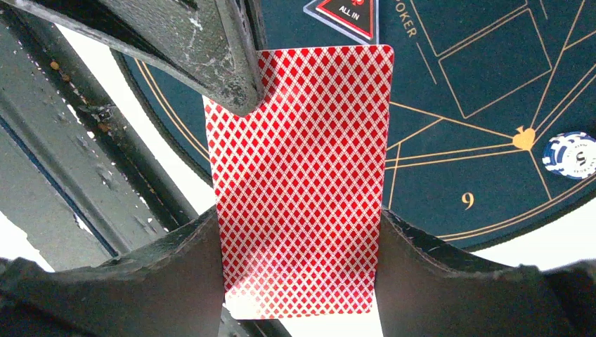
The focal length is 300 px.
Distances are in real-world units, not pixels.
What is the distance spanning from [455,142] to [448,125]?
18 millimetres

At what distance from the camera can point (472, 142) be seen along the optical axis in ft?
0.93

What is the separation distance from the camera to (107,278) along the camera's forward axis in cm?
3.3

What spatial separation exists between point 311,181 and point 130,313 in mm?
81

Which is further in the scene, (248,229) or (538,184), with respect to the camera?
(538,184)

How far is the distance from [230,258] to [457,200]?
27.8 cm

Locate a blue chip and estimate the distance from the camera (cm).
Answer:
[570,156], 27.5 cm

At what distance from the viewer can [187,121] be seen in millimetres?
275

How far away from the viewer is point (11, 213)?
0.29m

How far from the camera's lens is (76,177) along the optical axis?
28.5 cm

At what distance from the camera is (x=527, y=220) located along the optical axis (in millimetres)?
301

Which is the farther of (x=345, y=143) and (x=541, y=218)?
(x=541, y=218)

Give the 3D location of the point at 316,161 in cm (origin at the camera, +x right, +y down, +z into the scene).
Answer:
(0.6, -0.3, 10.6)

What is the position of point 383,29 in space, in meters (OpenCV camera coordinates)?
(0.072, -0.122, 0.263)

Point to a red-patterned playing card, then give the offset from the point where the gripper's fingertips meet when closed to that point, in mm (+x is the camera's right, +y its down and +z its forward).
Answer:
[302, 162], offset (1, -20, -43)

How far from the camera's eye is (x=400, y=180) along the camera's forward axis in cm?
29.0

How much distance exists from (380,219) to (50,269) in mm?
347

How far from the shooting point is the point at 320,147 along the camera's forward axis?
0.10 meters

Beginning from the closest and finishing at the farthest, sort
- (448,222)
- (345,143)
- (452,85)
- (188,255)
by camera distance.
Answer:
(188,255) → (345,143) → (452,85) → (448,222)
